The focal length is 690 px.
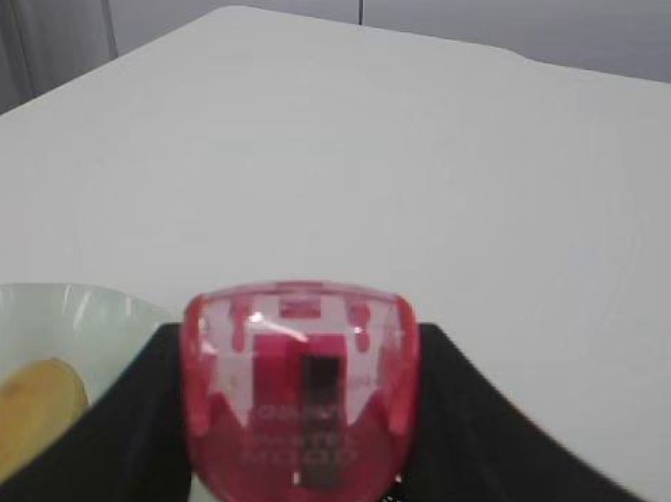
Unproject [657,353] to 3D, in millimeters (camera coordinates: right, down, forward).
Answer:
(189, 60, 426)

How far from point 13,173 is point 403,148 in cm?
36.0

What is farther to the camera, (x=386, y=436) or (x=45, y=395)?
(x=45, y=395)

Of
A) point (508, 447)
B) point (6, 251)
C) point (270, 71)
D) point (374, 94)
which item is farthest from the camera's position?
point (270, 71)

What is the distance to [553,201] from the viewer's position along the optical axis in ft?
1.838

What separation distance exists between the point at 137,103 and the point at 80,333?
0.408 meters

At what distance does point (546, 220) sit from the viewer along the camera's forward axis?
1.774 ft

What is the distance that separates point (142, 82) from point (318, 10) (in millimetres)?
329

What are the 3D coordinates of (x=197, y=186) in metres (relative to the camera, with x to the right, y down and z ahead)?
(-0.120, -0.056, 0.593)

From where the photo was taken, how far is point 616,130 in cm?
65.5

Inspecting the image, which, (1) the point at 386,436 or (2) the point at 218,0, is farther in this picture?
(2) the point at 218,0

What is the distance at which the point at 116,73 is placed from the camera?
809 millimetres

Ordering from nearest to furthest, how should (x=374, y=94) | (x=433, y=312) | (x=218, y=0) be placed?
(x=433, y=312)
(x=374, y=94)
(x=218, y=0)

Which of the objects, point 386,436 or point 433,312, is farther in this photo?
point 433,312

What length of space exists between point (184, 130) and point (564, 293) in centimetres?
39.7

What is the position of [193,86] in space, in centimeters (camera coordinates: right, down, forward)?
(-16.2, -18.7, 76.9)

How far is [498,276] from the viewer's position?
1.599ft

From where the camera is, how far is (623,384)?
407mm

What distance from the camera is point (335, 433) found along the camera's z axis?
0.332ft

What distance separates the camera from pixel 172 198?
0.577 m

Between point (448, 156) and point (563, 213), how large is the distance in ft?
0.394

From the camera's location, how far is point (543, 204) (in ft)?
1.833

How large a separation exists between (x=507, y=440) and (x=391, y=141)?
0.581 m
